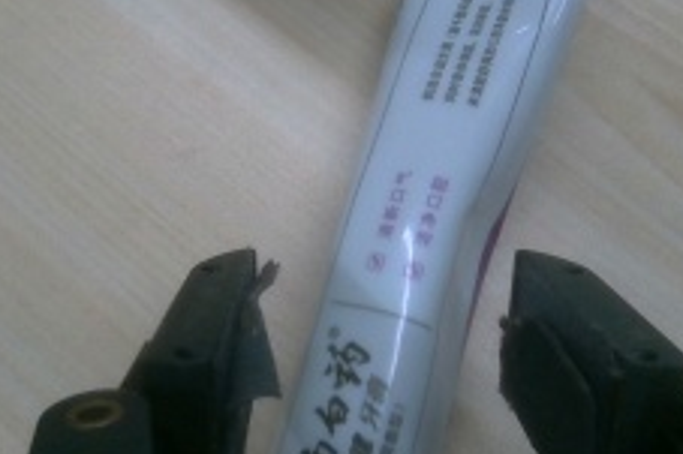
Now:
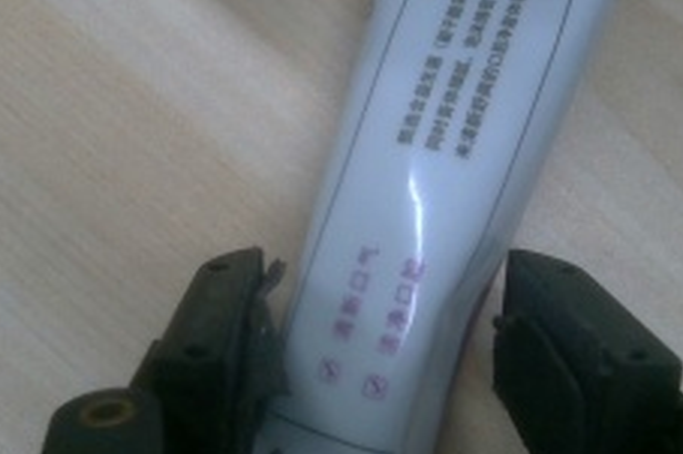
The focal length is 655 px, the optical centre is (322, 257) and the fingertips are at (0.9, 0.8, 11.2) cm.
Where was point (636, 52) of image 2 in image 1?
[603, 60]
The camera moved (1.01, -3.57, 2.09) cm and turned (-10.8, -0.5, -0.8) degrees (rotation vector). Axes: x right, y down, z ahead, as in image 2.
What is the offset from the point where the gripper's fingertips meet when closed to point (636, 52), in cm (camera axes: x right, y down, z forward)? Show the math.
Same point in image 1: (603, 60)
Lens distortion: small
Without the rotation = (603, 60) rotated by (10.8, 0.5, 0.8) degrees = (636, -81)
Parallax in y = -81 - 52 = -133 px
Pixels from centre = -81 - 257 = -338 px
Depth = (focal length · move down - pixels from centre · move ahead) / parallax = (655 · (-3.57) - (-338) · 2.09) / (-133) = (-2338.35 - (-706.42)) / (-133) = -1631.93 / (-133) = 12.3 cm
Right of the camera = (x - centre x) · depth / focal length = (636 - 322) · 12.3 / 655 = 5.9 cm
Down from the camera = (y - centre y) · depth / focal length = (52 - 257) · 12.3 / 655 = -3.8 cm
Offset = (right, down, depth) - fingertips = (5.9, -3.8, 12.3) - (0.9, 0.8, 11.2) = (5.0, -4.6, 1.1) cm
Would the fingertips close on that exact spot? no
